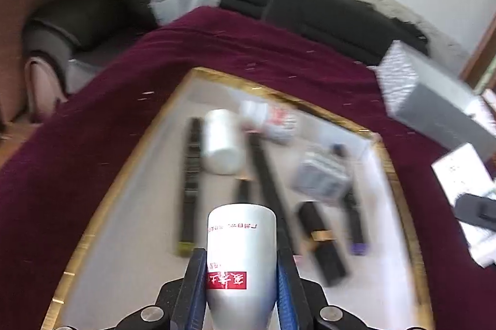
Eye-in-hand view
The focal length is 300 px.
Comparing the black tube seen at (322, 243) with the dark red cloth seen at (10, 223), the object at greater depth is the black tube.
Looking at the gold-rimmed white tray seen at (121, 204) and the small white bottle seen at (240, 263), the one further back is the gold-rimmed white tray.
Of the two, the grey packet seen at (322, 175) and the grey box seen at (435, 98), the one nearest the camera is the grey packet.
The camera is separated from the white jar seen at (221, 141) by 23.3 centimeters.
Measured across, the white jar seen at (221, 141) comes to 3.5 centimeters.
